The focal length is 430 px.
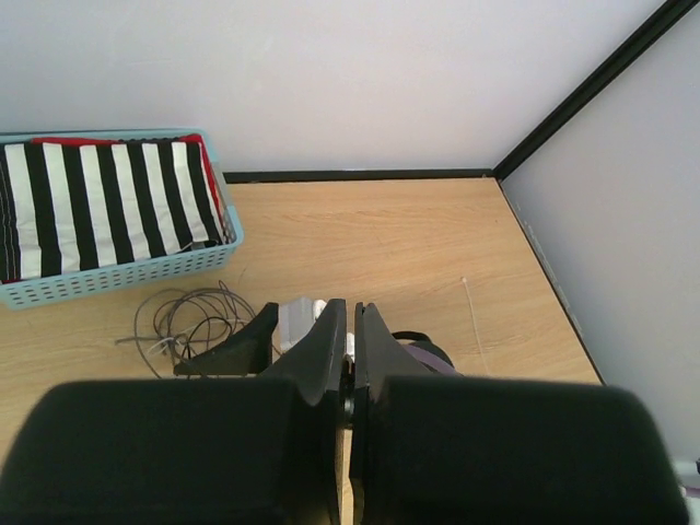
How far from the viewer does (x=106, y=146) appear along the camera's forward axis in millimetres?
567

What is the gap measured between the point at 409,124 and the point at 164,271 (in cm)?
50.4

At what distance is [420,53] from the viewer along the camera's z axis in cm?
64.6

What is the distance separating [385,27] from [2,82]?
0.47m

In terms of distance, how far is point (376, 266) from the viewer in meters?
0.76

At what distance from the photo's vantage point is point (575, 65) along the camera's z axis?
0.79 meters

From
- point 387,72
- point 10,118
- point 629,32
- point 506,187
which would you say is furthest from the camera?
point 506,187

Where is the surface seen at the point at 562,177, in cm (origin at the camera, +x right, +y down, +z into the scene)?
(46.2, -18.8, 92.9)

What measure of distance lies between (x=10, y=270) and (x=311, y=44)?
1.477 feet

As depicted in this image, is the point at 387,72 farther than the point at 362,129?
No

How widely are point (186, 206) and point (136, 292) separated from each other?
0.14m

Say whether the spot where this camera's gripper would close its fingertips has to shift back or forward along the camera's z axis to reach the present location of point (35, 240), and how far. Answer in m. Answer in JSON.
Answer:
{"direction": "forward", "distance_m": 0.347}

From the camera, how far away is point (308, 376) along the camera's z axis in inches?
3.19

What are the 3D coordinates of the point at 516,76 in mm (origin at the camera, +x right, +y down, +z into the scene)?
(299, -339, 768)

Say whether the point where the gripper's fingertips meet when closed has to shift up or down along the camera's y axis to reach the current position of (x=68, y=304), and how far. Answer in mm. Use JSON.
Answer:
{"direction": "down", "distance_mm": 34}

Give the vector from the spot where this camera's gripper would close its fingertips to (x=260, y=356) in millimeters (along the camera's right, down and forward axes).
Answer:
(-80, 70, 261)

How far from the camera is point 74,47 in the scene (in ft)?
1.56

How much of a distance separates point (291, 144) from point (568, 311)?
702mm

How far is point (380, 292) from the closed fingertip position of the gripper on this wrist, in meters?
0.59

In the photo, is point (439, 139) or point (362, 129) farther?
point (439, 139)

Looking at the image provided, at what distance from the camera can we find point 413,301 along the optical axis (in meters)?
0.76

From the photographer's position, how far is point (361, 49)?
1.984 ft

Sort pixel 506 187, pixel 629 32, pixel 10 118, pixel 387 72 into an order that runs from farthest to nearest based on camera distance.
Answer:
pixel 506 187 > pixel 629 32 > pixel 387 72 > pixel 10 118

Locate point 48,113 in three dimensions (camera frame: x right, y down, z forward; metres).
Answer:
(-0.382, -0.190, 0.536)

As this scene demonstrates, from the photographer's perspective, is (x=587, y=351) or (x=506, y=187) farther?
(x=506, y=187)

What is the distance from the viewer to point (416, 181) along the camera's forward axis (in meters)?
0.90

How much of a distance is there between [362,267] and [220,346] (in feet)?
1.24
